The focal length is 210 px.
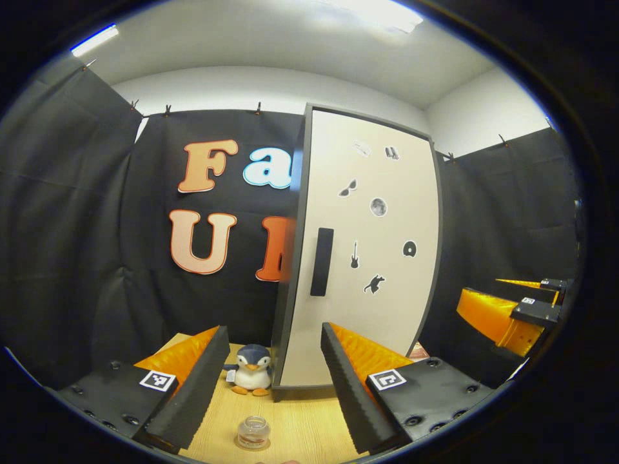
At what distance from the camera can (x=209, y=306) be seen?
32.07 inches

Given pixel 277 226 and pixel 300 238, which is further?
pixel 277 226

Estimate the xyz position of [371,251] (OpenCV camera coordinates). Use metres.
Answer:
(0.136, 0.047, 0.432)

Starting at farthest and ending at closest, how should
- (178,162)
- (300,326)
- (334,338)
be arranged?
(178,162) → (300,326) → (334,338)

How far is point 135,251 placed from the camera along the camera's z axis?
72.5 centimetres

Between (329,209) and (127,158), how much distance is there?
1.12 metres

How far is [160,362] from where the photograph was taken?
0.223 feet

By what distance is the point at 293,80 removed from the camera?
1.13 m

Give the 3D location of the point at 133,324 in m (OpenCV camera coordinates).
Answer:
(-0.857, 0.542, 0.648)

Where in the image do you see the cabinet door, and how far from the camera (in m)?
[371, 257], 0.431 m

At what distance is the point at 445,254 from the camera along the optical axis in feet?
3.71

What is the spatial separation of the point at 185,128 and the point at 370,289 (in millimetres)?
1228

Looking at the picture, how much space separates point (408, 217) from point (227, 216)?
2.375 ft

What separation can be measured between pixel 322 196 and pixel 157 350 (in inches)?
47.42

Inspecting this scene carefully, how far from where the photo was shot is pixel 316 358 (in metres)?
0.41

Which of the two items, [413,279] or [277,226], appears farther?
[277,226]

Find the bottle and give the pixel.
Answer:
(253, 432)

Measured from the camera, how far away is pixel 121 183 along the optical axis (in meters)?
0.70

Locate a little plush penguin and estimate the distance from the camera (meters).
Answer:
(250, 368), 0.444 meters

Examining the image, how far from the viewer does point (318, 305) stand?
1.340 ft
